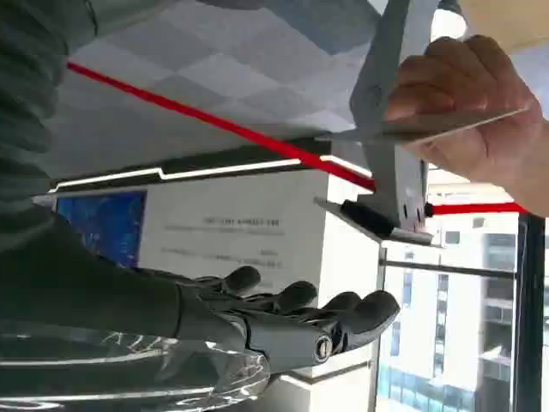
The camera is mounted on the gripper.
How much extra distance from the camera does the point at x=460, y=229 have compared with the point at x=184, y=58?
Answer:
1.05 metres.
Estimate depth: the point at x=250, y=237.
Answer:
3.80 metres.
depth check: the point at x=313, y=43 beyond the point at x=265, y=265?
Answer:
Nope.
